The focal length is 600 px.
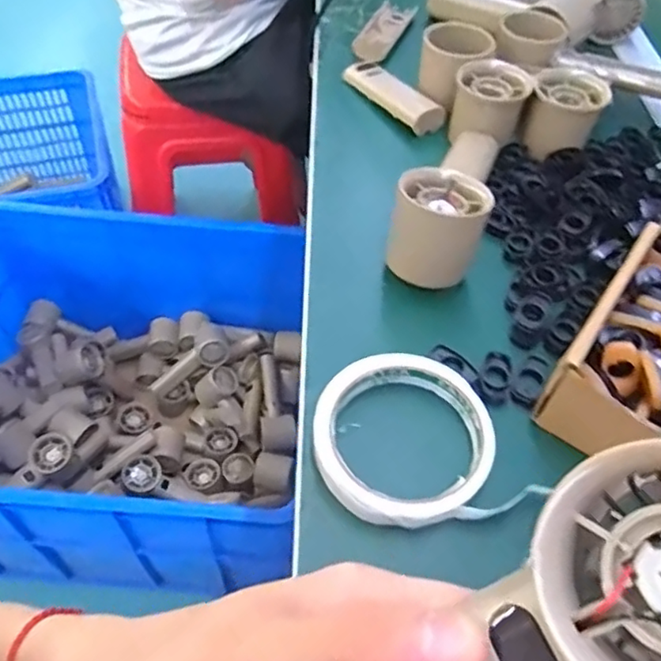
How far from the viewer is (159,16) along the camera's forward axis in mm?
848

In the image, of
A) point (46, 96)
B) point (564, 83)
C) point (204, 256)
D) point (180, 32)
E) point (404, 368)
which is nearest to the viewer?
point (404, 368)

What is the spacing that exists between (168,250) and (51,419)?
32.3 centimetres

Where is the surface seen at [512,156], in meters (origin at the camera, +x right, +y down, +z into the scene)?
(0.144, -0.137, 0.481)

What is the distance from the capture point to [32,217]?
3.165ft

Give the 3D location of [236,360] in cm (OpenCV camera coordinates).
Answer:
(-16.5, 5.3, 105.7)

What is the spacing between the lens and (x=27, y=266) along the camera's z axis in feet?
3.37

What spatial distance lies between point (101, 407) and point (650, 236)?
91.7 cm

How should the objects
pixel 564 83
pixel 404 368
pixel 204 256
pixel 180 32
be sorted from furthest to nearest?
pixel 204 256, pixel 180 32, pixel 564 83, pixel 404 368

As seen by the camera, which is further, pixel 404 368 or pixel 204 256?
pixel 204 256

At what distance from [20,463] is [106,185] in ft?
1.64

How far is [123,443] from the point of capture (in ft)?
3.17

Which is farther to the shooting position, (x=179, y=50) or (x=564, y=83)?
(x=179, y=50)

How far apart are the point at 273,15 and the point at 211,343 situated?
1.663 ft

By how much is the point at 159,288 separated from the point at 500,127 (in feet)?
2.46

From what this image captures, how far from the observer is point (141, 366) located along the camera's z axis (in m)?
1.10

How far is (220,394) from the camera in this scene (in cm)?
102.5

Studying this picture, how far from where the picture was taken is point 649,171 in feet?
1.50

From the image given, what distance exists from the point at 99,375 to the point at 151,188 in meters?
0.35

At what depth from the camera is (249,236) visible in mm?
961

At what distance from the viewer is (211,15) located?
844mm

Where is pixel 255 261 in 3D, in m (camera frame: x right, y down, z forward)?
(-0.123, -0.114, 0.999)

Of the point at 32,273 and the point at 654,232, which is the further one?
the point at 32,273
